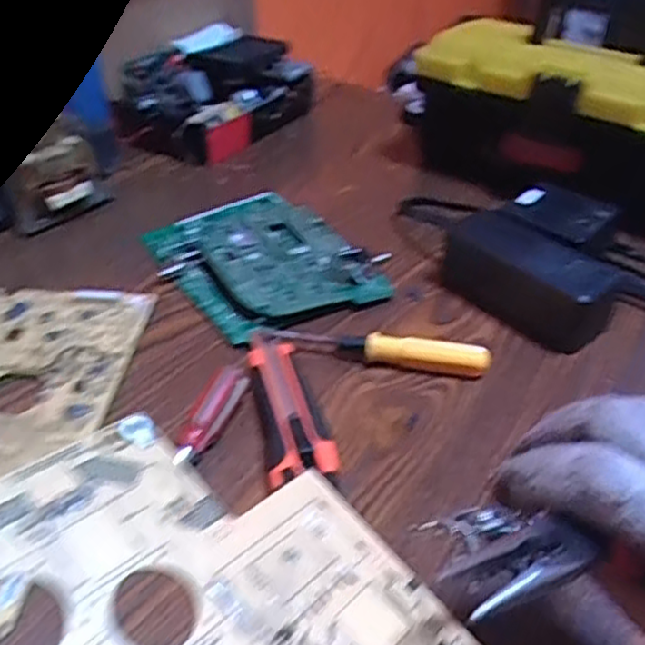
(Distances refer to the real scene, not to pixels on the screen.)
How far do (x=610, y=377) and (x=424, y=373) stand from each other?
0.13 metres

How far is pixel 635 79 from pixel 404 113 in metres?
0.32

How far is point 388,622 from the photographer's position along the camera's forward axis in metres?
0.21

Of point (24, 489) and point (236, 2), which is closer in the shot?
point (24, 489)

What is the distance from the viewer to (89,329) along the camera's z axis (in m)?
0.50

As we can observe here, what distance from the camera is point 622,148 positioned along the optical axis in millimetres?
571

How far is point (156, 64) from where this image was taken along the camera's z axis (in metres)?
0.75

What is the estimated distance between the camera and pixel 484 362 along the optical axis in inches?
18.30

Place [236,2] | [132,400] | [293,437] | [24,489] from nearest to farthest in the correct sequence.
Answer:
[24,489], [293,437], [132,400], [236,2]

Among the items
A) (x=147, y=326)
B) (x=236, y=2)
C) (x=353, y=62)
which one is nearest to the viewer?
(x=147, y=326)

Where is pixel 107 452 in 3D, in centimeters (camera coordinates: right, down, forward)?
(-6.7, 4.1, 21.3)

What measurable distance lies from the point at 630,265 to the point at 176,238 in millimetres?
379

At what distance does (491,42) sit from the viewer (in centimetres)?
61.3

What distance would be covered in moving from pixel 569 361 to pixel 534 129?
0.24 m

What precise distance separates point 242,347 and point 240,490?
0.13 m

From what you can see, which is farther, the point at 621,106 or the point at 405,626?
the point at 621,106

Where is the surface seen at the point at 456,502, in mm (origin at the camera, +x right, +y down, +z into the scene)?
(77, 103, 389)

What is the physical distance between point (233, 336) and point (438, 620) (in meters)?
0.31

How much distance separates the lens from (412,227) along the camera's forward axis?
0.60m

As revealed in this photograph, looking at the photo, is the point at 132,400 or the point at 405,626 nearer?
the point at 405,626

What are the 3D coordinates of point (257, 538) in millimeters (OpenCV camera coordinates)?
(-20, 68, 214)

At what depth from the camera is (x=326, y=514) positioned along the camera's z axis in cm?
22.8

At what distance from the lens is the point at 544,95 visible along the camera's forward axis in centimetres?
58.9
